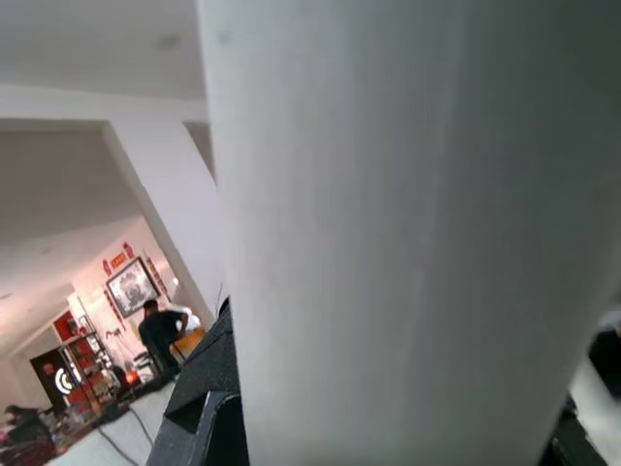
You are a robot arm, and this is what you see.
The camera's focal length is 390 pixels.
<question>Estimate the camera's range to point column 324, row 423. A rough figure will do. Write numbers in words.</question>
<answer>Six centimetres</answer>
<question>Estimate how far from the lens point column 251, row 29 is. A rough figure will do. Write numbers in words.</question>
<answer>Five centimetres</answer>
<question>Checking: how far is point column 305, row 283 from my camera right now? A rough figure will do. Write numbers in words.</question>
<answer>Five centimetres</answer>
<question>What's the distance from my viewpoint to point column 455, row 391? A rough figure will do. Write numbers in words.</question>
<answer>Six centimetres</answer>
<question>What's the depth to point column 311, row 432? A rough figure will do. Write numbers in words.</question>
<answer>Six centimetres</answer>
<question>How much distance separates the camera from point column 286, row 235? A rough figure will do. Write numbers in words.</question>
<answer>Five centimetres</answer>
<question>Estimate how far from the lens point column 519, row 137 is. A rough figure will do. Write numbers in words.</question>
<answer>Five centimetres</answer>
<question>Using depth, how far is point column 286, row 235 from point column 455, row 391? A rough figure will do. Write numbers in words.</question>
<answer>Three centimetres</answer>
